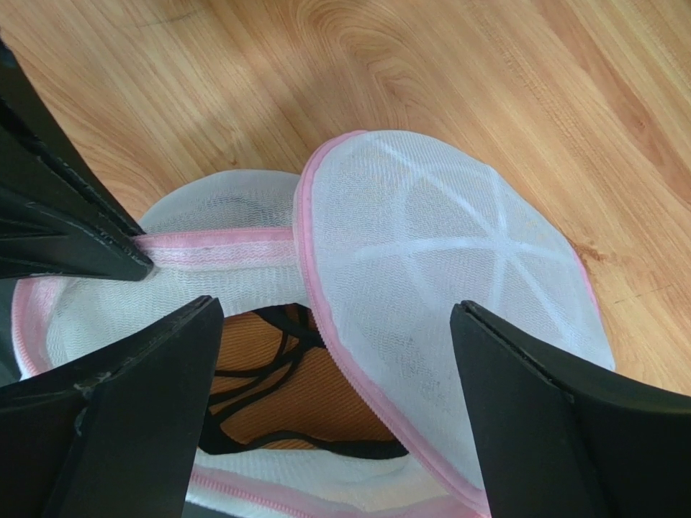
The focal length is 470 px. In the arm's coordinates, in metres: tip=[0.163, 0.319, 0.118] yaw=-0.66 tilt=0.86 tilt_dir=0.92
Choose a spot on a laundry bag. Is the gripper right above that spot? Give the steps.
Laundry bag: pixel (340, 252)
Spot straight below the gripper: (334, 310)
Offset right in the image ≈ 0.002 m
Offset up in the image ≈ 0.018 m
Image right, in the arm's axes = (cos(yaw), sin(yaw)) = (cos(-0.66), sin(-0.66)) = (0.790, -0.613)
Image up, in the arm's axes = (-sin(yaw), cos(yaw)) = (0.613, 0.790)
Move = offset right × image right + offset up × image up = 0.002 × (0.790, -0.613) + 0.018 × (0.613, 0.790) = (0.013, 0.013) m
New position = tip + move = (0.163, 0.319) + (0.013, 0.013) = (0.176, 0.332) m
Length of the move = √(0.013² + 0.013²) = 0.018 m
Lined up (within 0.02 m)? 0.018 < 0.02, so yes
